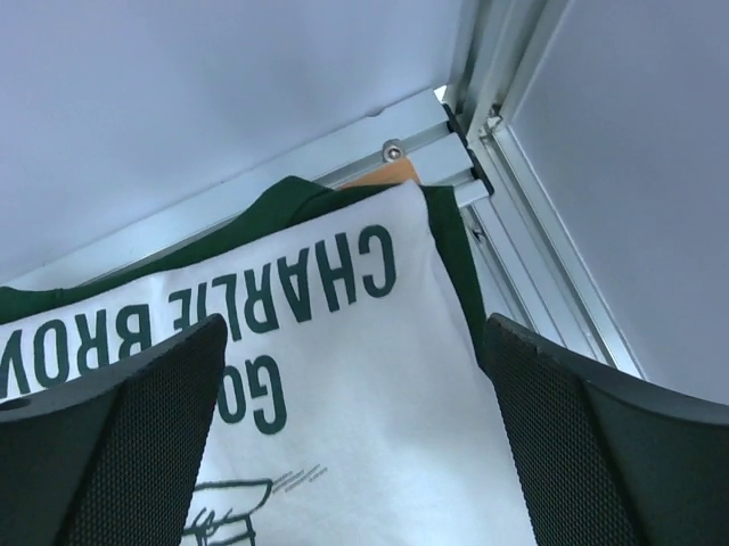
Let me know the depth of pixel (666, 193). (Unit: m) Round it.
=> 0.16 m
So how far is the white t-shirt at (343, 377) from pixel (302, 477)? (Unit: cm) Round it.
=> 4 cm
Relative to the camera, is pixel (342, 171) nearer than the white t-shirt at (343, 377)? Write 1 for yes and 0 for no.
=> 0
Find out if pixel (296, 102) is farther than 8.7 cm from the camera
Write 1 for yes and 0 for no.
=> 1
